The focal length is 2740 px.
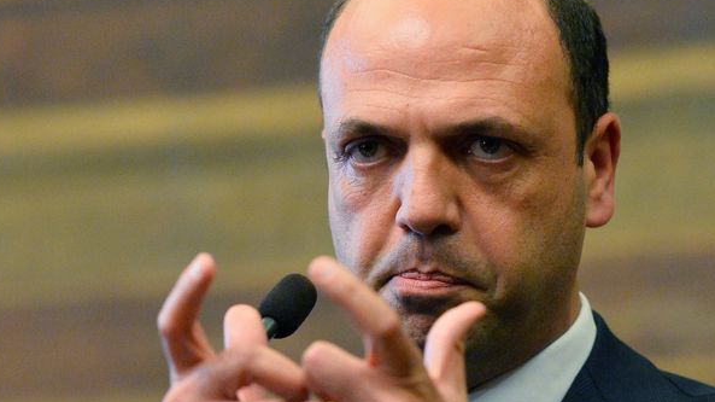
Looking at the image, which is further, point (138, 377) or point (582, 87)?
point (138, 377)

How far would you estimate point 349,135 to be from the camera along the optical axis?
16.8 ft

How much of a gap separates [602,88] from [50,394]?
536 centimetres

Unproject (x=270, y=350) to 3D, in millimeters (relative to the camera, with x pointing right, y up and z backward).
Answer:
(-113, -195, -3577)

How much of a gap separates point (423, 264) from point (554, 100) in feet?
1.66

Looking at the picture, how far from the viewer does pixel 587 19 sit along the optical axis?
5470mm

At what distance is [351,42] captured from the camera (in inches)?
208

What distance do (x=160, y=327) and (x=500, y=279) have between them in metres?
1.49

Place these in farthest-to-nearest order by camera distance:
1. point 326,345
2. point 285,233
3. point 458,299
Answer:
point 285,233 > point 458,299 > point 326,345

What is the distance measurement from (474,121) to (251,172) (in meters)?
5.73

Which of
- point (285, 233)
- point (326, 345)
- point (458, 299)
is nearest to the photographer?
point (326, 345)

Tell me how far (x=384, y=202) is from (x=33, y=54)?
6221 mm

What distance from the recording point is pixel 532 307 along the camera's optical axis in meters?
5.02

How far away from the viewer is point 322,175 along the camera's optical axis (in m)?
10.5

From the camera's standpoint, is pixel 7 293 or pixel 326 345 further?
pixel 7 293

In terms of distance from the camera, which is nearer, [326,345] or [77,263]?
[326,345]

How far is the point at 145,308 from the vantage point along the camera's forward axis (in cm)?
1056

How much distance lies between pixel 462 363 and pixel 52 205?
290 inches

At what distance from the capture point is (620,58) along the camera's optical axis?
9.51 meters

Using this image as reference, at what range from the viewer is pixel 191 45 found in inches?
419

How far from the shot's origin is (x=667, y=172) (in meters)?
9.31

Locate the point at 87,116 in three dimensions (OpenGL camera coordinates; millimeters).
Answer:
(-1081, 338, -10977)

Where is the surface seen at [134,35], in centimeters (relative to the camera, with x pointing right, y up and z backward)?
(-88, 65, -1077)
